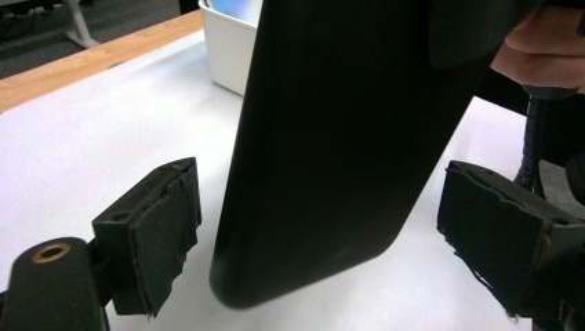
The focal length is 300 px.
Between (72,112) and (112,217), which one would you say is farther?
(72,112)

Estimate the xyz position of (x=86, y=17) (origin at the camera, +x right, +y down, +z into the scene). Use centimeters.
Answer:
(-124.0, -89.6, 178.5)

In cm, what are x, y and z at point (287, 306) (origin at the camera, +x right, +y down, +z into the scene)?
(-0.3, 9.9, 21.0)

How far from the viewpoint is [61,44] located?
155.3 centimetres

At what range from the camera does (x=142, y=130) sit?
1.019 feet

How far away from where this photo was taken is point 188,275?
0.707 feet

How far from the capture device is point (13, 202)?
237 mm

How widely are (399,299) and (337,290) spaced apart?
4.8 centimetres

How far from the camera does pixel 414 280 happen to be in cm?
23.8

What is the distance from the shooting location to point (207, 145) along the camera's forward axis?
0.307m

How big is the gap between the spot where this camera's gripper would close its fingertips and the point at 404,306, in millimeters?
164

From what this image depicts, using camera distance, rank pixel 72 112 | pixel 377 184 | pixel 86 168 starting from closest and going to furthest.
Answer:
pixel 377 184, pixel 86 168, pixel 72 112

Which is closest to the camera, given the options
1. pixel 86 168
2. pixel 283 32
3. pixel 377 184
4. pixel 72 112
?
pixel 283 32

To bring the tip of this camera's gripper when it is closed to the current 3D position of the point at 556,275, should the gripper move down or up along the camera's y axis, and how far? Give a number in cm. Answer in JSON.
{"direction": "down", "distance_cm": 1.7}

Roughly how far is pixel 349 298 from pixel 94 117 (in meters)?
0.307

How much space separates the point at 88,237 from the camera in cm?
22.5

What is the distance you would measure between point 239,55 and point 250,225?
0.278 metres

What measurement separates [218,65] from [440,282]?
0.315 metres

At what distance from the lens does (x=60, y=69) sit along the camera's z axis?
1.304 ft

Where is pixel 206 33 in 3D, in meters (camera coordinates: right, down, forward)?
(-0.095, -0.146, 0.328)

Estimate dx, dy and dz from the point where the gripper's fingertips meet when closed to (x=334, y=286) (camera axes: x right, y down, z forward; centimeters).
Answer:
(2.2, 8.3, 11.2)

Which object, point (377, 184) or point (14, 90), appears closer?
point (377, 184)

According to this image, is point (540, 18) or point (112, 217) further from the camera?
point (540, 18)

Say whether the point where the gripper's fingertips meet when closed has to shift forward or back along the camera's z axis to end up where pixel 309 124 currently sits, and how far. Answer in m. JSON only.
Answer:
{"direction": "back", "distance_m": 0.039}

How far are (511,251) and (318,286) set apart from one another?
6.68 inches

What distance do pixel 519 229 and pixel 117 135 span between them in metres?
0.329

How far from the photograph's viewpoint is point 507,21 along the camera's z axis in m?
0.063
